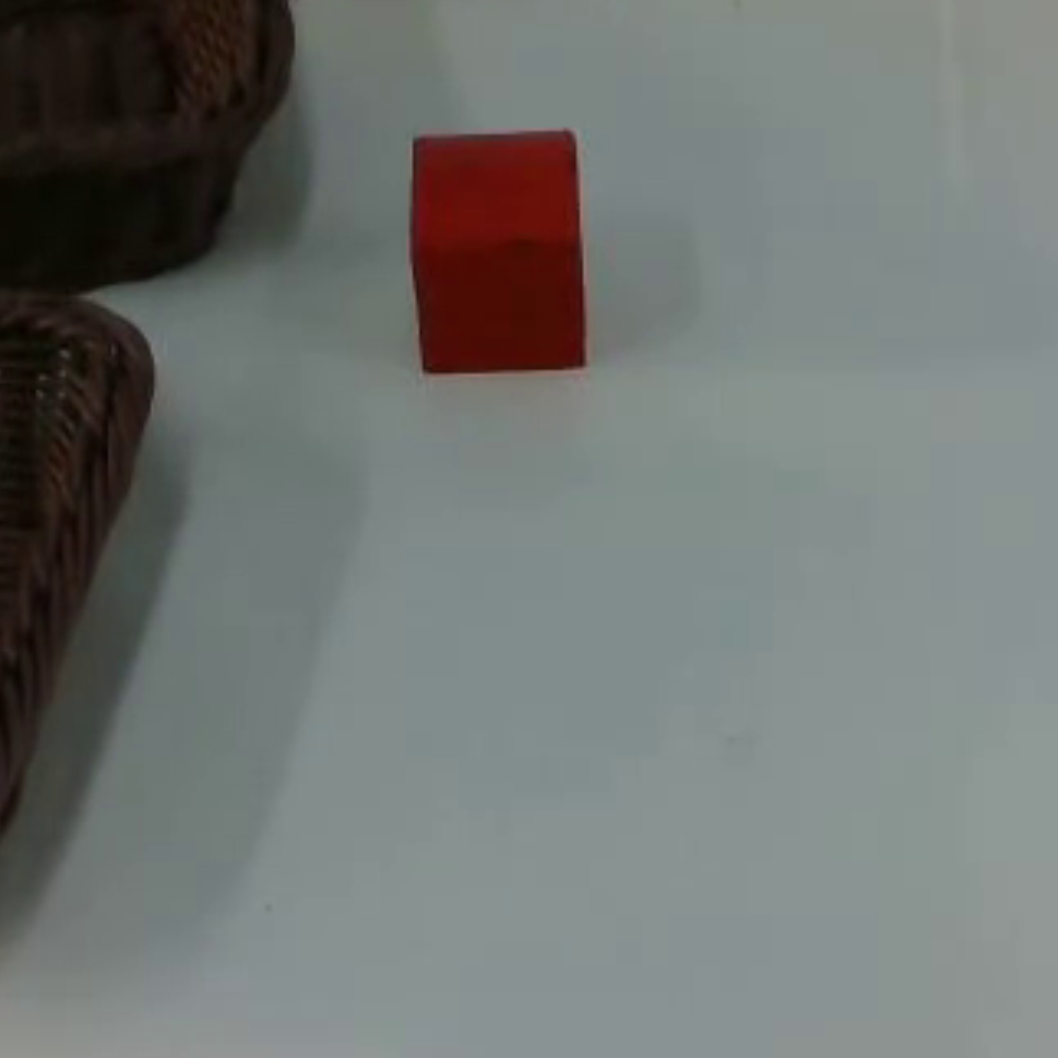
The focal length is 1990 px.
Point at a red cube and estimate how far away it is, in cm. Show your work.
Position in the image: (502, 257)
Edge pixels: (492, 135), (503, 371)
Apparent size = √((503 - 492)² + (371 - 135)²) = 236 px
Actual size ≈ 6.7 cm
Depth = focal length × actual size / apparent size = 1990 × 6.7 / 236 = 56.5 cm
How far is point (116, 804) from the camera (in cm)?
49.7
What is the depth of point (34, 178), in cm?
56.5
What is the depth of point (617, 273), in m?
0.62
